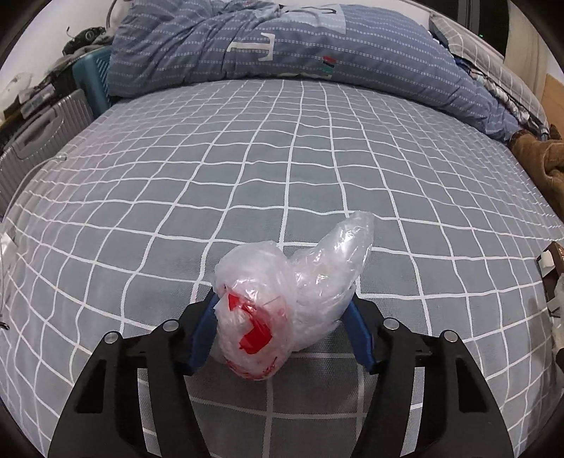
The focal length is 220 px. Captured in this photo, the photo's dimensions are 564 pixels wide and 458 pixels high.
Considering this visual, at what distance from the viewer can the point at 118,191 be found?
0.188 m

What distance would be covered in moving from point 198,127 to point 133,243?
0.722 feet

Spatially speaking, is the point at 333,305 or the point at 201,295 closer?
the point at 333,305

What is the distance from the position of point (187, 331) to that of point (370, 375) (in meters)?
0.095

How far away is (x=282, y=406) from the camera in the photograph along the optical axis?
0.083 metres

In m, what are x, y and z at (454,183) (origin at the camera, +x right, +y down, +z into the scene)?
(0.233, -0.064, 0.214)

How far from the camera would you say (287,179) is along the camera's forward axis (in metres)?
0.197

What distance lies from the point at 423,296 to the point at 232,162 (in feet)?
0.696

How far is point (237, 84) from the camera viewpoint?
0.457 metres

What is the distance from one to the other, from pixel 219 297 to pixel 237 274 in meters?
0.016

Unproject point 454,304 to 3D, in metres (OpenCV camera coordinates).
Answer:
(0.128, 0.053, 0.113)

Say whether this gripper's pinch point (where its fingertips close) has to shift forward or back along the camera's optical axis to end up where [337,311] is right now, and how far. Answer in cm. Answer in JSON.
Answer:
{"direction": "back", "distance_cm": 4.0}

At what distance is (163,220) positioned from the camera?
16.0 centimetres

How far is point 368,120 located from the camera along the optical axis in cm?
31.8

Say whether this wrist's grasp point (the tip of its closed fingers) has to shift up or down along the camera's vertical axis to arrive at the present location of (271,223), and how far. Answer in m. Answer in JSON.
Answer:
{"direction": "up", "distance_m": 0.041}

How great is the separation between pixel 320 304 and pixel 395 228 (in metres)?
0.110

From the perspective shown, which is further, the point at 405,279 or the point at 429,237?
the point at 429,237

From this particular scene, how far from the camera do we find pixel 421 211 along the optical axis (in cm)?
17.4

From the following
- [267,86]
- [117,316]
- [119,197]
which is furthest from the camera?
[267,86]

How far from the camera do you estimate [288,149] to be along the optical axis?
0.236 meters

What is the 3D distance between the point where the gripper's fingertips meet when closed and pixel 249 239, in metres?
0.041

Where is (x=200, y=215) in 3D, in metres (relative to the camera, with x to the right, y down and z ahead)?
(-0.064, -0.013, 0.165)

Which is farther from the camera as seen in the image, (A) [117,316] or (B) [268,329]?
(A) [117,316]

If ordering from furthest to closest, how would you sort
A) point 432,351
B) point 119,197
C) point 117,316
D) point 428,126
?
point 428,126 → point 119,197 → point 117,316 → point 432,351

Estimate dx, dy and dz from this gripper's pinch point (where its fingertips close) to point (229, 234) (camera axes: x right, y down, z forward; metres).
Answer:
(-0.036, -0.032, 0.022)

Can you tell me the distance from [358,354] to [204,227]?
0.434 feet

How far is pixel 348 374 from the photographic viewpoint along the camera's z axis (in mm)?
92
